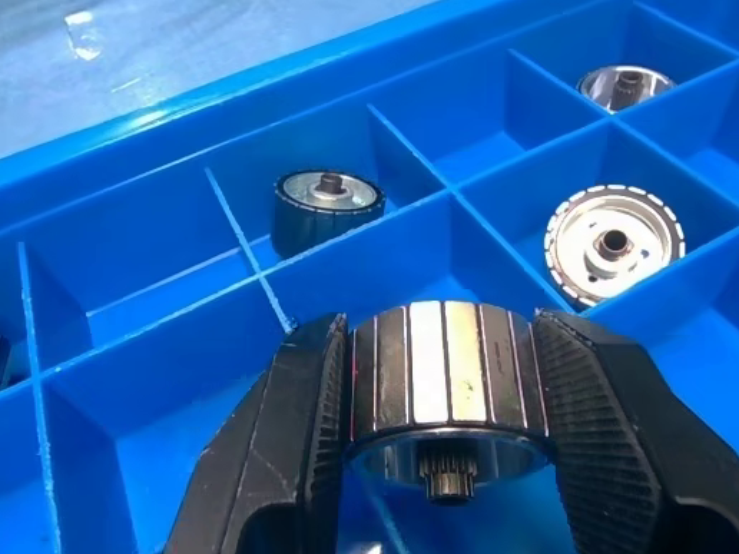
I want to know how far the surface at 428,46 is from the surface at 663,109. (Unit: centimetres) My estimate is 7.7 centimetres.
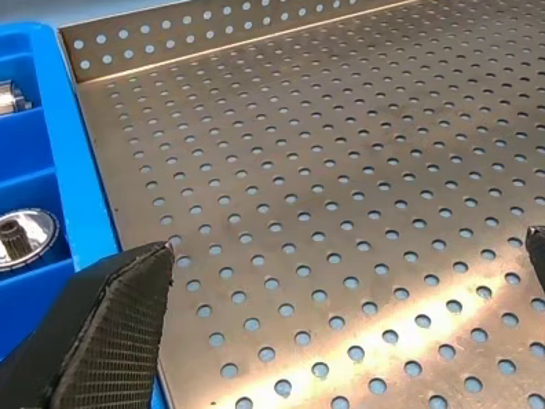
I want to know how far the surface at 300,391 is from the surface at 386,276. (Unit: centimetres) My estimate is 6.5 centimetres.
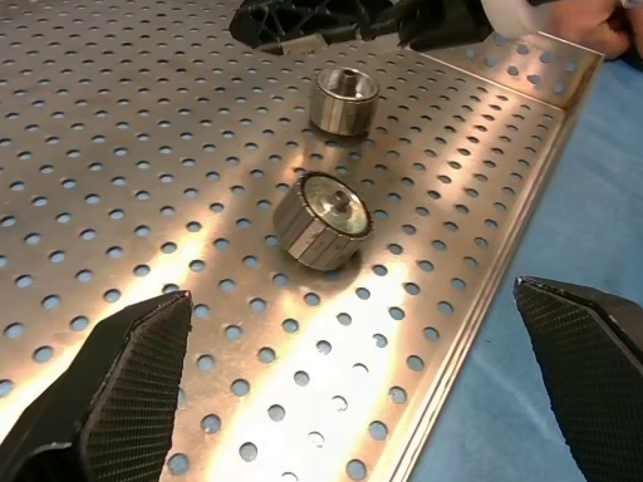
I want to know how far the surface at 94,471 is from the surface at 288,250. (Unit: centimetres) My estimate is 15.5 centimetres.
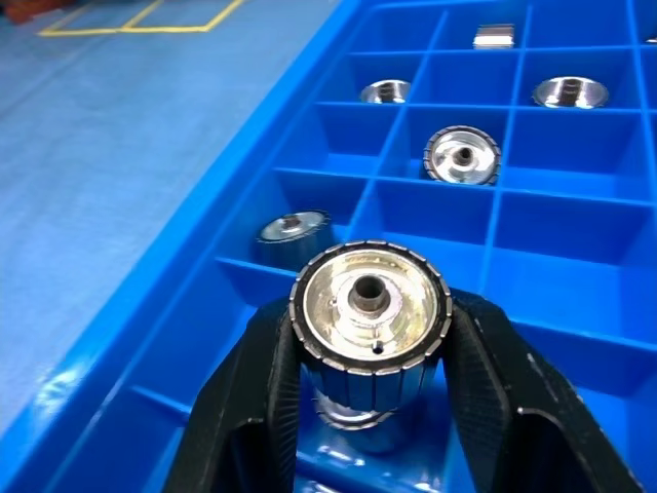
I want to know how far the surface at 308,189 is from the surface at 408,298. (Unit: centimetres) My estimate is 11.5 centimetres.
